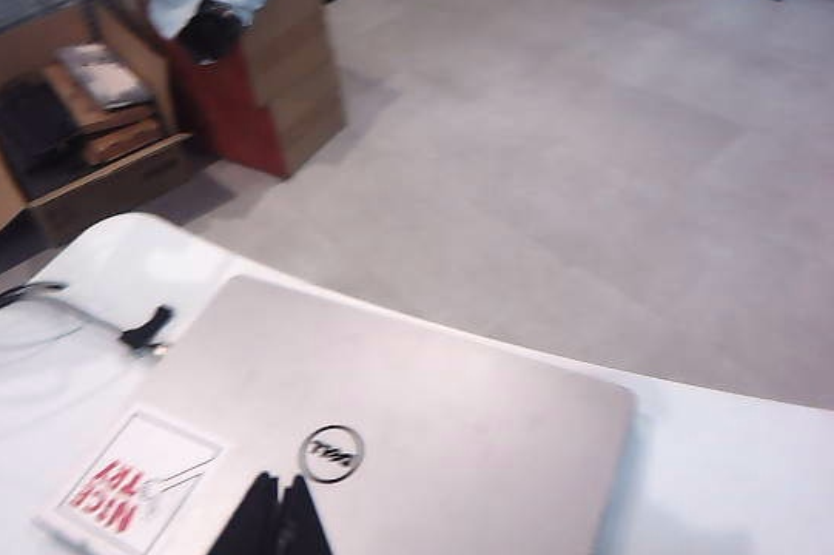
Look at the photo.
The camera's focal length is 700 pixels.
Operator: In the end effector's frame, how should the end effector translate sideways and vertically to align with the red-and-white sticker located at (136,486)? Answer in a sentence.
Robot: Aligning the claw with the red-and-white sticker located at (136,486) in gripper coordinates takes 13.3 cm to the left and 29.4 cm down.
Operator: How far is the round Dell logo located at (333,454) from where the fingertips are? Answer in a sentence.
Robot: The straight-line distance between the gripper tips and the round Dell logo located at (333,454) is 36.3 cm.
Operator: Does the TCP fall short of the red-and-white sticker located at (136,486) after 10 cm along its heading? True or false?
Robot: True
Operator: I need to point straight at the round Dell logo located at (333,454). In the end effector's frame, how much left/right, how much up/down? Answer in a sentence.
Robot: In the gripper's frame, pointing the fingers straight at the round Dell logo located at (333,454) calls for a shift of 0.6 cm to the left and 27.0 cm down.
